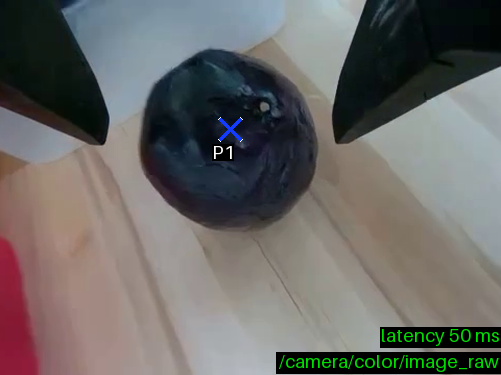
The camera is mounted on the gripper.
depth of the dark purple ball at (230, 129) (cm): 10.5
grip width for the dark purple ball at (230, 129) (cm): 6.3
